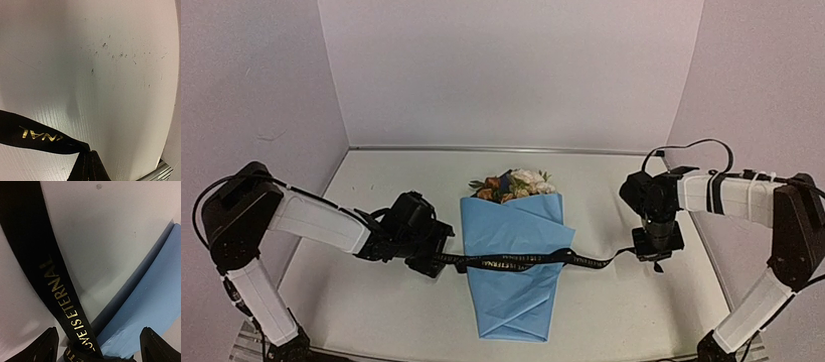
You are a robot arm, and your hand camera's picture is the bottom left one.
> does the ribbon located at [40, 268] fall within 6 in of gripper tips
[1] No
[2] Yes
[2] Yes
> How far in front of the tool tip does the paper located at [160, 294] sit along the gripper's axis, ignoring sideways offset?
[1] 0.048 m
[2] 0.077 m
[1] 0.048 m
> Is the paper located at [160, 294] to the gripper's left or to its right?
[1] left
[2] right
[2] right
